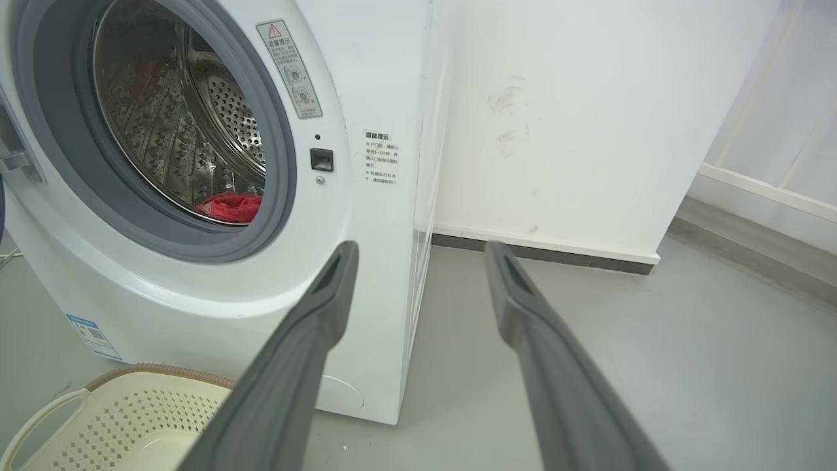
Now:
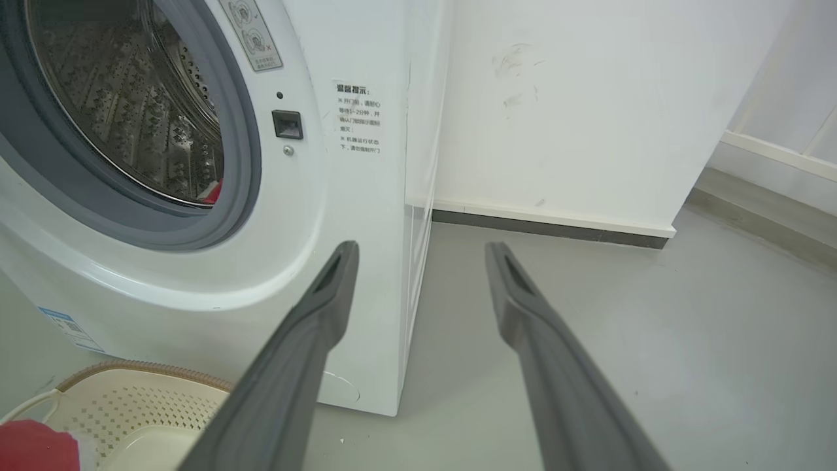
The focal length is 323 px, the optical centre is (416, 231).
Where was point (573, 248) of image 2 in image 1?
[564, 273]
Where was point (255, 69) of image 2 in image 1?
[299, 117]
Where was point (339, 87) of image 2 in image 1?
[367, 134]
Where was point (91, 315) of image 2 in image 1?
[117, 322]
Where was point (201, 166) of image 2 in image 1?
[222, 188]
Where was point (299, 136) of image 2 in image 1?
[330, 169]
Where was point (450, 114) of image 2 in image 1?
[450, 147]
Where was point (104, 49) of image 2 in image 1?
[145, 83]
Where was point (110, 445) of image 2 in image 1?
[125, 446]
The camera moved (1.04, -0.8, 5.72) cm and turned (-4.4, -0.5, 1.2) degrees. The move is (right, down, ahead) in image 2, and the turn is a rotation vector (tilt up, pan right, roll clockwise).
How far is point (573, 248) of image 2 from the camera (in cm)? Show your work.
Same point in image 1: (564, 273)
Lens distortion: small
Corrected for the turn = (564, 273) rotated by (4.4, 0.5, -1.2) degrees = (567, 245)
Shift in x = 567 - 573 = -6 px, too small to triangulate
Depth ≈ 91.9 cm
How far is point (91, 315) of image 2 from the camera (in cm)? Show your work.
Same point in image 1: (117, 322)
Lens distortion: too large to triangulate
Depth ≈ 47.3 cm
